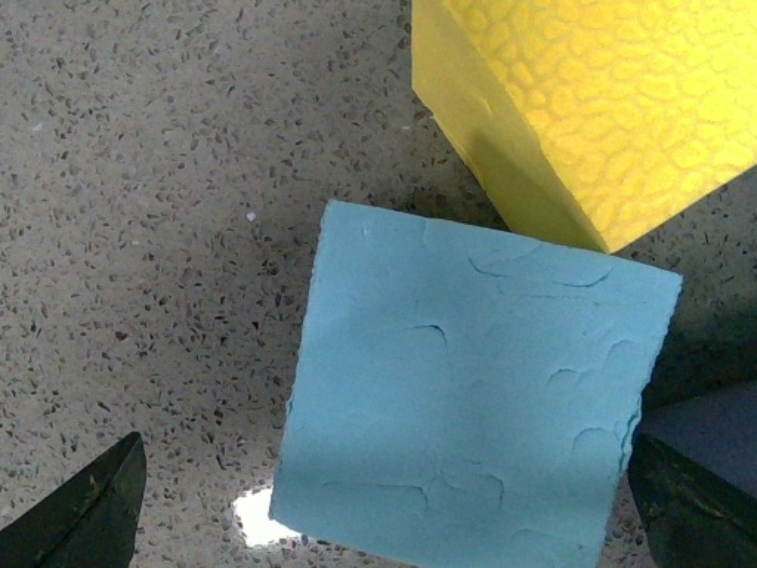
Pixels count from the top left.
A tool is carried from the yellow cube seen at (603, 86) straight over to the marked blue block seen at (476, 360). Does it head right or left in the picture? Left
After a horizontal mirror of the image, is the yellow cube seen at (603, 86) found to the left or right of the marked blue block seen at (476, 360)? Left
